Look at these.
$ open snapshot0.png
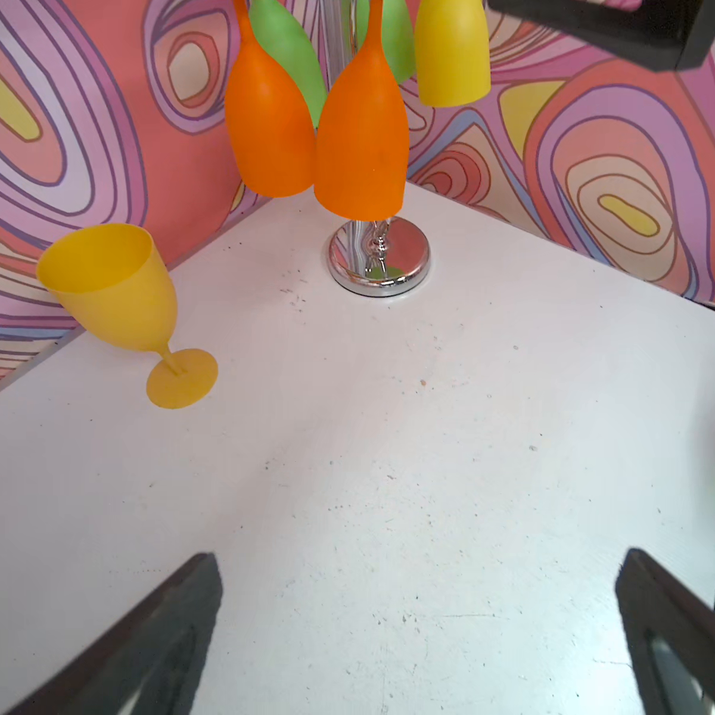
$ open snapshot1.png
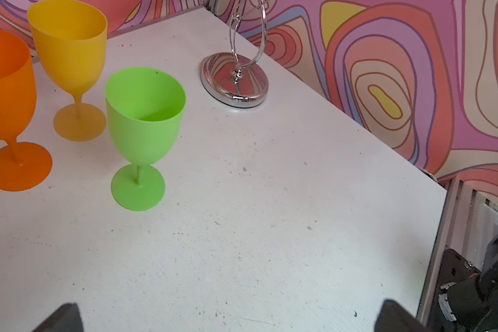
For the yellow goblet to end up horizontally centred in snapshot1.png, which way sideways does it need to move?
right
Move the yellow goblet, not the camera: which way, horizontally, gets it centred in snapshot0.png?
right
